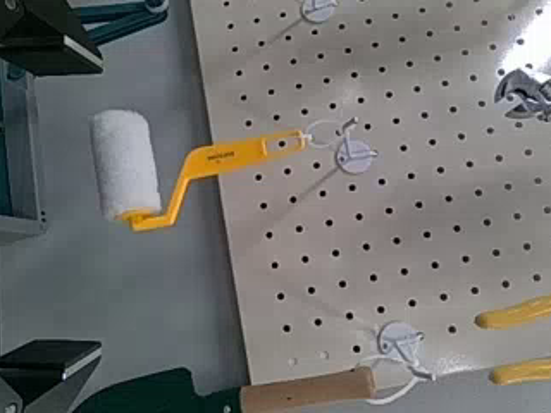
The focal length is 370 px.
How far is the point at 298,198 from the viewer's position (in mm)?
360

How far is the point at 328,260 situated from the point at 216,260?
4.62 inches

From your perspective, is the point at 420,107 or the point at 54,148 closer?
the point at 420,107

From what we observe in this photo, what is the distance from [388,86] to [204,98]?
0.657ft

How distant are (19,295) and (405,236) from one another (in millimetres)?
402

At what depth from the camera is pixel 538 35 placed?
1.230 feet

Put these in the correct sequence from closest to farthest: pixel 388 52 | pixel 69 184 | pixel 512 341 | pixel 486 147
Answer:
pixel 512 341, pixel 486 147, pixel 388 52, pixel 69 184

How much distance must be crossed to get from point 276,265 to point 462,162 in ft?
0.673

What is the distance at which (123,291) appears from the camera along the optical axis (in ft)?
1.274

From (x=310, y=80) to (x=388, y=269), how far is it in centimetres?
20.5

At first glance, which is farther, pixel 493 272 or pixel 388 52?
pixel 388 52

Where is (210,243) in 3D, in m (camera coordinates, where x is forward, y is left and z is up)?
(0.390, 0.067, -0.039)

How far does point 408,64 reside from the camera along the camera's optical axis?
1.253 ft

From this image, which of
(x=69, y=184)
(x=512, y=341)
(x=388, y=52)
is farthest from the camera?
(x=69, y=184)

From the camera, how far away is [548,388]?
330 millimetres

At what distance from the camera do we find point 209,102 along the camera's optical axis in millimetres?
388

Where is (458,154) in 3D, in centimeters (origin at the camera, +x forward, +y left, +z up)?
(35.8, -17.8, 5.1)

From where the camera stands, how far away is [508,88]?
0.931ft

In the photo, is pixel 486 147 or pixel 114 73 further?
pixel 114 73

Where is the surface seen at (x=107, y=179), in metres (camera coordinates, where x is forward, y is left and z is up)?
(0.267, 0.119, 0.019)

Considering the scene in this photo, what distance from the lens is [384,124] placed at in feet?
1.209

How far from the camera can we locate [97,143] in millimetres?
273

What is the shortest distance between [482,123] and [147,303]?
15.09 inches
